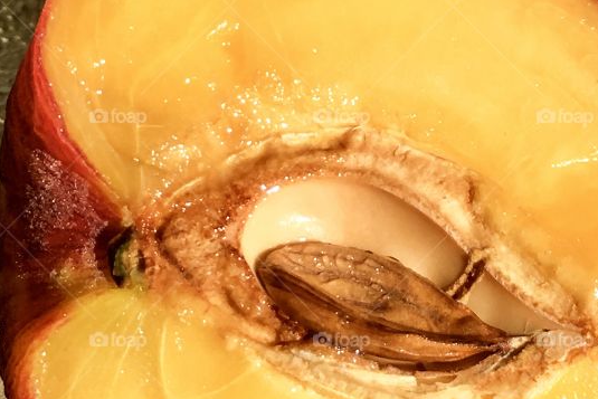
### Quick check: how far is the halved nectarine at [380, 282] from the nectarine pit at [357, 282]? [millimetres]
2 millimetres

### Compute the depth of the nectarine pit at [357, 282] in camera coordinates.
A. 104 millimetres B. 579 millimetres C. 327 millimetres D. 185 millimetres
D.

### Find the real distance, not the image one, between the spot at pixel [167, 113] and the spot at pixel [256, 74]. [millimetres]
8 millimetres

